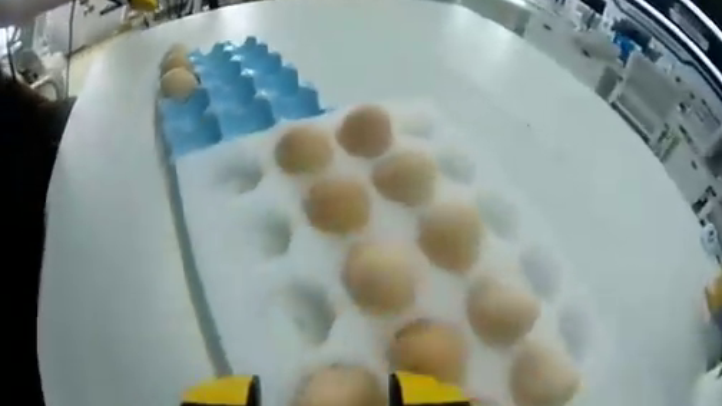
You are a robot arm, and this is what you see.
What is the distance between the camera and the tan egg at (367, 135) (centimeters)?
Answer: That's 20.4cm.
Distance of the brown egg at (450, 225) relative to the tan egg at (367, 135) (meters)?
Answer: Roughly 0.087m in a straight line.
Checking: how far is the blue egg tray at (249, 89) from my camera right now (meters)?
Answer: Close to 0.258m.
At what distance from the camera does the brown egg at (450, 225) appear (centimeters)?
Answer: 16.5cm from the camera.
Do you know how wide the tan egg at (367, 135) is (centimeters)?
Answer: About 3.9cm.
